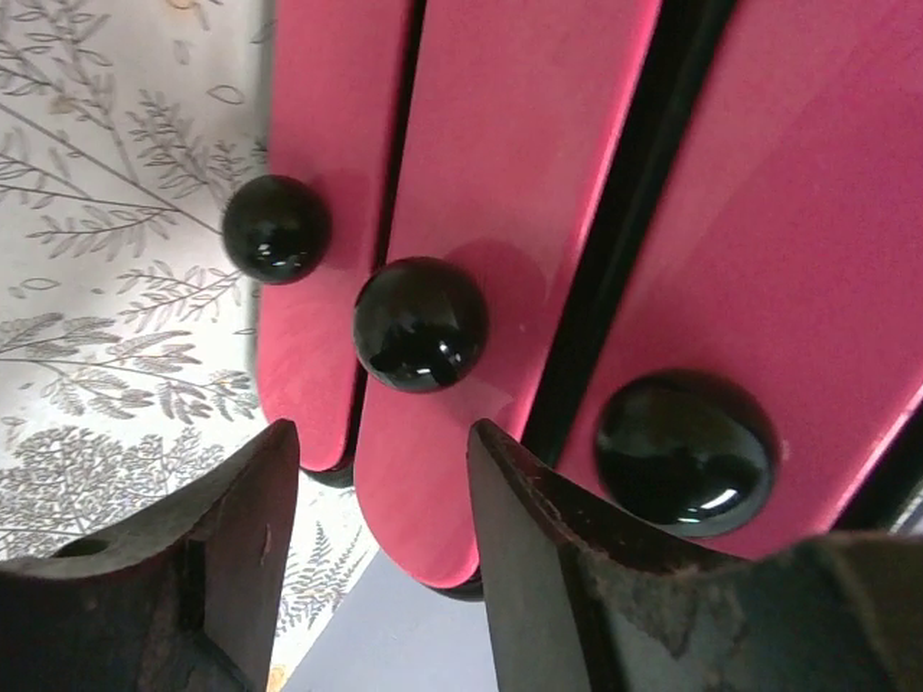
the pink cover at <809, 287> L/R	right
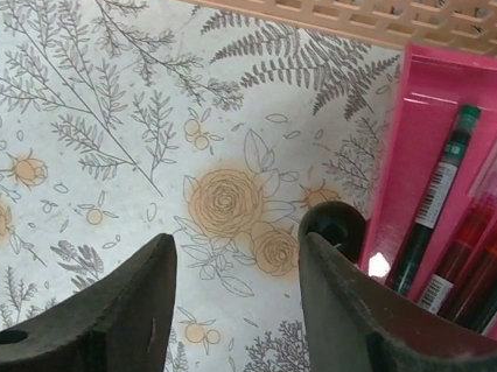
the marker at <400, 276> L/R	right
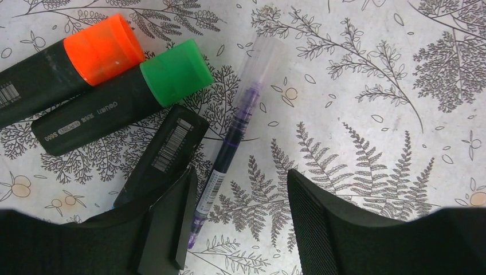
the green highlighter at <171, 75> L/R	left
